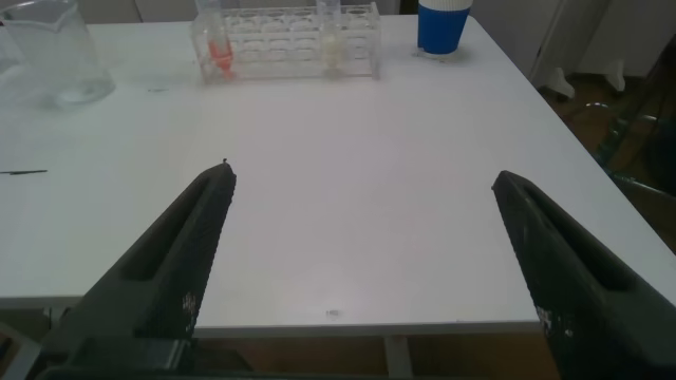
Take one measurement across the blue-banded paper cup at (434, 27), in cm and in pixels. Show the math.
True size: about 6.0 cm
Opposite edges: (418, 27), (463, 27)
Size in pixels = 463 - 418 = 45 px
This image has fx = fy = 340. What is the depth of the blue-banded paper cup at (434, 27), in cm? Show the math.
Distance = focal length * true size / size in pixels = 340 * 6.0 / 45 = 45.3 cm
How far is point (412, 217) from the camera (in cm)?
30.0
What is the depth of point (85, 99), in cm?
43.6
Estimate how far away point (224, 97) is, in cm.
44.2
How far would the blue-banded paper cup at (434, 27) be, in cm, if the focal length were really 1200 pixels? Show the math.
Distance = focal length * true size / size in pixels = 1200 * 6.0 / 45 = 160.0 cm
